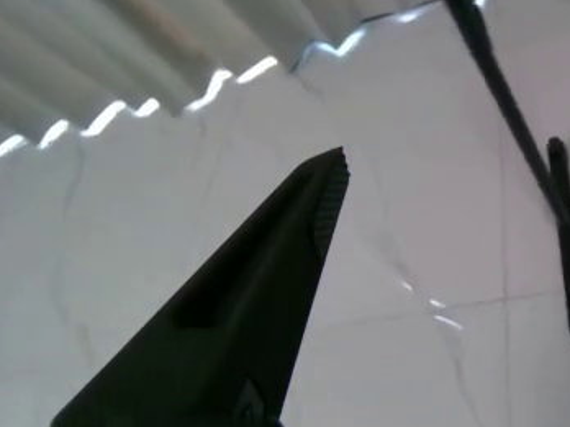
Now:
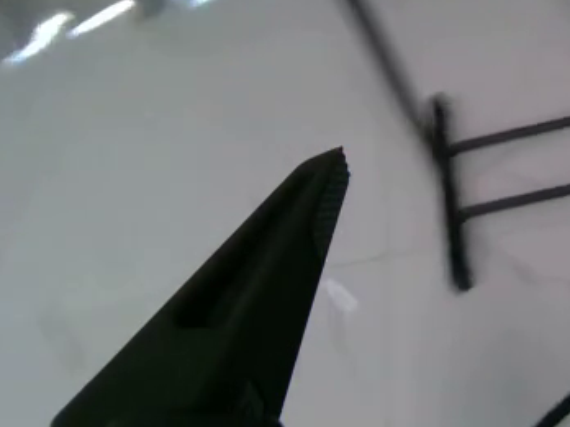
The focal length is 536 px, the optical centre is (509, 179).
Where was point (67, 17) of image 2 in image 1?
[226, 73]
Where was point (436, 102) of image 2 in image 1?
[552, 144]
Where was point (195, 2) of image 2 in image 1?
[335, 54]
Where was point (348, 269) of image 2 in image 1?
[461, 313]
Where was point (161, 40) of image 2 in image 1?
[304, 89]
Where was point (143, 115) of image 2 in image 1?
[288, 158]
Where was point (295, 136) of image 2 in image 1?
[420, 179]
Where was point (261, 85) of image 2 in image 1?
[389, 130]
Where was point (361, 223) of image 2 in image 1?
[481, 266]
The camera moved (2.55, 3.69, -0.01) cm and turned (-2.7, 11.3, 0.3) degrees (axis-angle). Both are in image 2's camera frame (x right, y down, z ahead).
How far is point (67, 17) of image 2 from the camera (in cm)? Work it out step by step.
Match in image 1: (226, 73)
Lens distortion: too large to triangulate
Depth by eye: about 131.4 cm
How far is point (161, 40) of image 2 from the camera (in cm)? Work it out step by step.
Match in image 1: (304, 89)
Lens distortion: too large to triangulate
Depth by eye: about 127.4 cm
